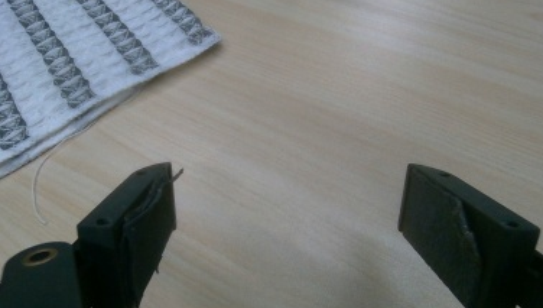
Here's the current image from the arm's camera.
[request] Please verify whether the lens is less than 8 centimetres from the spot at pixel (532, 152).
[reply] No
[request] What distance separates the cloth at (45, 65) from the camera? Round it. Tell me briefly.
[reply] Looks like 17 centimetres.
